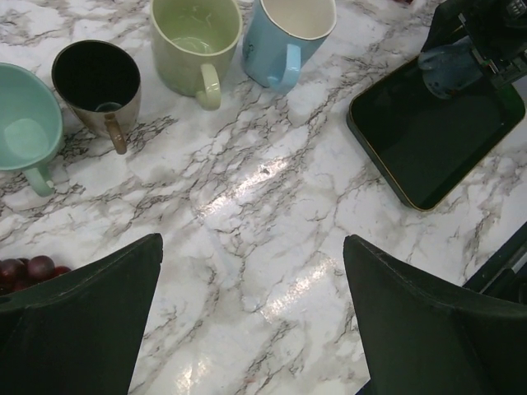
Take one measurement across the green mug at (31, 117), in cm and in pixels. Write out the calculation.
Real span ≈ 9.7 cm
Endpoints: (31, 73), (31, 186)
Span in pixels = 186 − 73 = 113 px
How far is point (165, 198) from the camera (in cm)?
34.7
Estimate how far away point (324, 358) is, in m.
0.365
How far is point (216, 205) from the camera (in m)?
0.362
